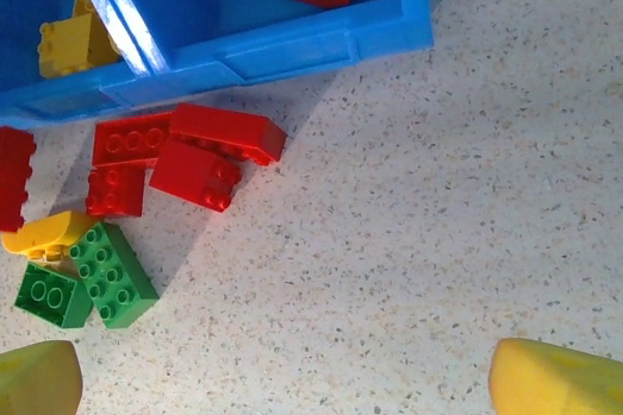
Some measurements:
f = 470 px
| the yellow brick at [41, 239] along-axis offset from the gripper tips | 191 mm. |
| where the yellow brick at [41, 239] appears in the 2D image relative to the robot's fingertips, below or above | Above. |
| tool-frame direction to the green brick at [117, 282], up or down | Down. |
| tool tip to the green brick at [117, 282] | 223 mm. |
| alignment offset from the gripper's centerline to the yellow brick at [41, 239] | Left by 158 mm, then down by 91 mm. |
